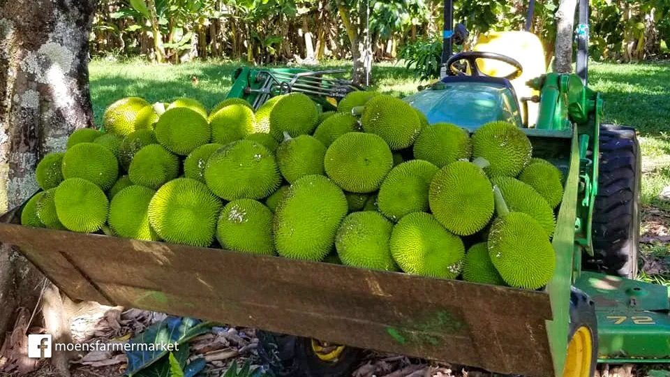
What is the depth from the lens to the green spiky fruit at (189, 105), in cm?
211.9
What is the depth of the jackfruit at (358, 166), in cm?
162.7
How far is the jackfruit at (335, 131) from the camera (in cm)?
182.3
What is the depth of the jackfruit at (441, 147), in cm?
167.9
